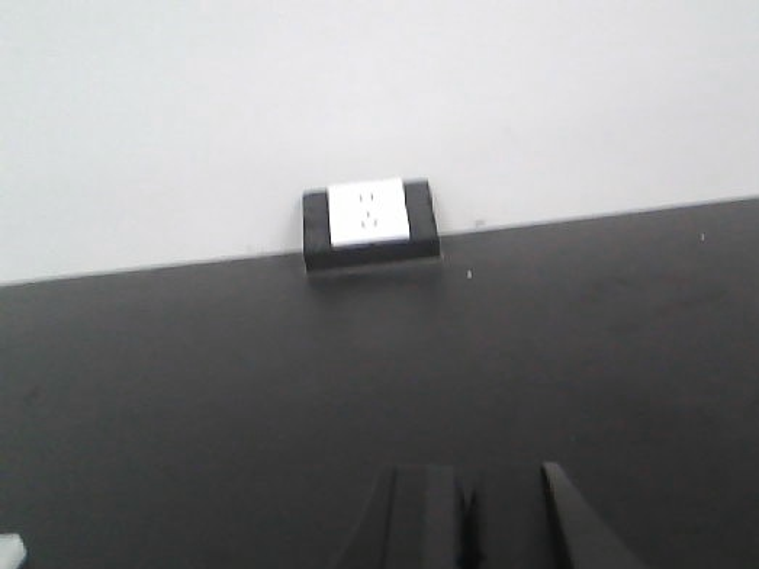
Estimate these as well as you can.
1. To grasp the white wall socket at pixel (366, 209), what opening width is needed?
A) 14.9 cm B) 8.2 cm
B) 8.2 cm
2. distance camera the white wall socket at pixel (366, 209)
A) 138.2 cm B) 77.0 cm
B) 77.0 cm
